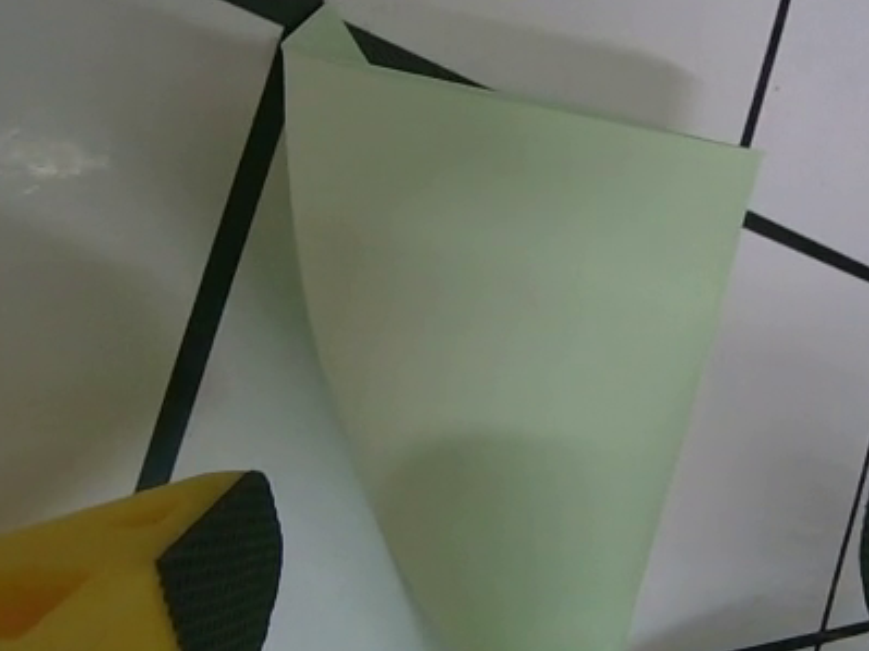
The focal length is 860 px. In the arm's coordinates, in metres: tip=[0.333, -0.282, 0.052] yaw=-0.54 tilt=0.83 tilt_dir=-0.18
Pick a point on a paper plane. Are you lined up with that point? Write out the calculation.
Paper plane: at (519, 369)
Where the gripper would land if lowered straight down: (371, 406)
Offset right in the image ~ 0.025 m
Offset up in the image ~ 0.000 m
Image right, in the arm's axes = (cos(yaw), sin(yaw)) = (cos(-0.54), sin(-0.54)) = (0.858, -0.514)
Image up, in the arm's axes = (-sin(yaw), cos(yaw)) = (0.514, 0.858)
Move = offset right * image right + offset up * image up = 0.025 * (0.858, -0.514) + 0.000 * (0.514, 0.858) = (0.021, -0.013) m
Target = tip + move = (0.333, -0.282) + (0.021, -0.013) = (0.354, -0.295) m
Distance to move = sqrt(0.021**2 + (-0.013)**2) = 0.025 m
Lined up (within 0.02 m)? 0.025 >= 0.02, so no
